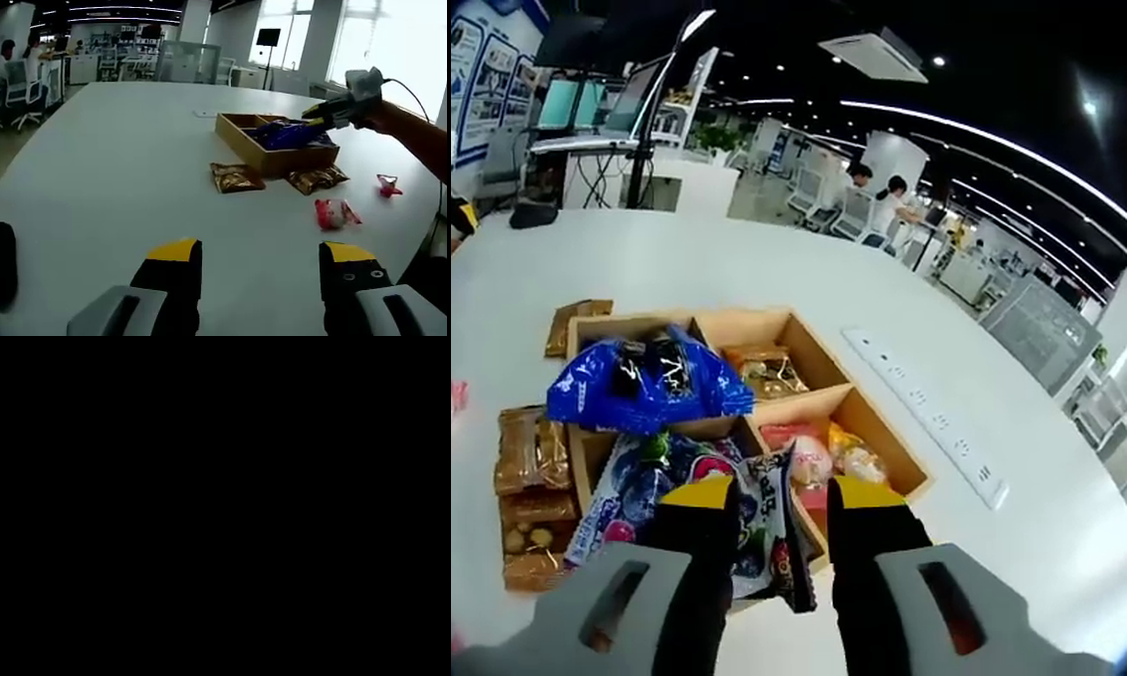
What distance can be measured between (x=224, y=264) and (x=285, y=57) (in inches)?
152.54

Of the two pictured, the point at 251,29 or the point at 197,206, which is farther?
the point at 251,29

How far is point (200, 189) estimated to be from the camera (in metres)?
0.29

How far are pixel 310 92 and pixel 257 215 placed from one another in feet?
8.98

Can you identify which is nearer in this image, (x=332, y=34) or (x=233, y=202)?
(x=233, y=202)

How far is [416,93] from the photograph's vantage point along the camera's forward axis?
1.44 m

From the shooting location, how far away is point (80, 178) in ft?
0.84

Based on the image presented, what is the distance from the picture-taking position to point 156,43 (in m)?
4.67

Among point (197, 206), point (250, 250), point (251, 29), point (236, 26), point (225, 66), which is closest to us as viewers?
point (250, 250)

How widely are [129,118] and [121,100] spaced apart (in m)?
0.19

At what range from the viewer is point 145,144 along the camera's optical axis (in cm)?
38.2

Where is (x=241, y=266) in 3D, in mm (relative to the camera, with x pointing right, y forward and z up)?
(14, 187, -96)

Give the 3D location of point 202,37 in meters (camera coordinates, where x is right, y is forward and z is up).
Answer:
(-0.671, 4.711, 3.366)

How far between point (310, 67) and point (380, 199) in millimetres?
3110

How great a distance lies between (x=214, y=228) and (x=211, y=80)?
128.1 centimetres

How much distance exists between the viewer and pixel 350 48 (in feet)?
6.88

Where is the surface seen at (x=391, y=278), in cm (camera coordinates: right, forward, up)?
(18.5, 15.8, -13.9)

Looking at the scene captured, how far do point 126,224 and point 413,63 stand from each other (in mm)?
2751

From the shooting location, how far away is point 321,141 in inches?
15.00

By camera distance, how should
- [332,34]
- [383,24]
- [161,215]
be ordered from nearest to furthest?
1. [161,215]
2. [383,24]
3. [332,34]

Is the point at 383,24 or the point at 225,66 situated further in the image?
the point at 225,66

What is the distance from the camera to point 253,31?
3.89 meters

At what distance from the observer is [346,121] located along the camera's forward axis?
1.225ft
